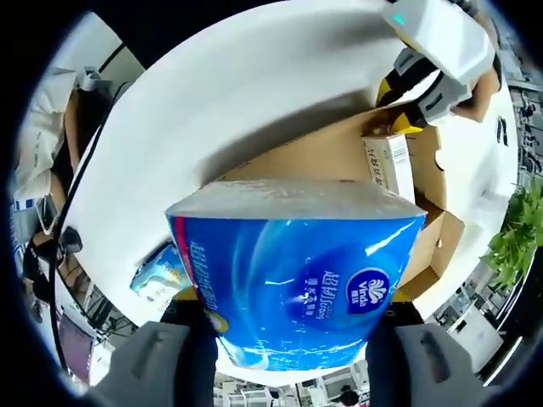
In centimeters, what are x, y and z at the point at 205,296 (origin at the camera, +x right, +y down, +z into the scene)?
(-3.1, 3.6, 6.0)

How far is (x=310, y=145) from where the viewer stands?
0.215m

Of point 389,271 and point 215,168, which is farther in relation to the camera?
point 215,168

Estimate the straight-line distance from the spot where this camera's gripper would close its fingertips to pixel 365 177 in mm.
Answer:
182

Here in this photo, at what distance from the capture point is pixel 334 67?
0.182 metres

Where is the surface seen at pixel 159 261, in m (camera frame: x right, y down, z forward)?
(-0.166, 0.074, 0.191)

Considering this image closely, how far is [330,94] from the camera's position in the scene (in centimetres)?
19.6

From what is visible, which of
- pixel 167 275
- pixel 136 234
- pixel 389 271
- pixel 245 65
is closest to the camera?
pixel 389 271

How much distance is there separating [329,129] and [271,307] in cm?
21.4

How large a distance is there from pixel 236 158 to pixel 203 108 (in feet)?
0.265

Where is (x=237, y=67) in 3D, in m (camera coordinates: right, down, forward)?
(-0.058, -0.176, 0.170)

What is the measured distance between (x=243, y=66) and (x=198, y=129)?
0.327 ft

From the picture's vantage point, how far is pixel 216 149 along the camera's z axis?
204 mm

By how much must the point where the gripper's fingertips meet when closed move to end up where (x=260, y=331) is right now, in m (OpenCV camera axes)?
(-0.021, -0.002, -0.065)

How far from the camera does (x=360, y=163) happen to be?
0.231 metres

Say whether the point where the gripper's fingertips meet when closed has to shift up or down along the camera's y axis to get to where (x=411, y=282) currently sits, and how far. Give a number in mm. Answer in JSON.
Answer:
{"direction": "down", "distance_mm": 89}

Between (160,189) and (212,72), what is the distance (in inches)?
6.83

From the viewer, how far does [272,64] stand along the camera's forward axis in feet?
0.572

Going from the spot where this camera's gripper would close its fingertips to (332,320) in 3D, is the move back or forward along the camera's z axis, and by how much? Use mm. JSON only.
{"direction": "back", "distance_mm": 69}

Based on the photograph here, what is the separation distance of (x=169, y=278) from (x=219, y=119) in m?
0.219

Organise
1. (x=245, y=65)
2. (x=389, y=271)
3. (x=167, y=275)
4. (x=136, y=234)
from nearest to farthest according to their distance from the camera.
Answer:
(x=389, y=271) → (x=245, y=65) → (x=167, y=275) → (x=136, y=234)

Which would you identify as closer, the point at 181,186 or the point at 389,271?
the point at 389,271

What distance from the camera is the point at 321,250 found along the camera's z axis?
0.051m

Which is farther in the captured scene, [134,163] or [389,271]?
[134,163]

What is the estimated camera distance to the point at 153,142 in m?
0.185

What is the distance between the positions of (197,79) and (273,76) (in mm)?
99

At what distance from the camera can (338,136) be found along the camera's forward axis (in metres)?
0.214
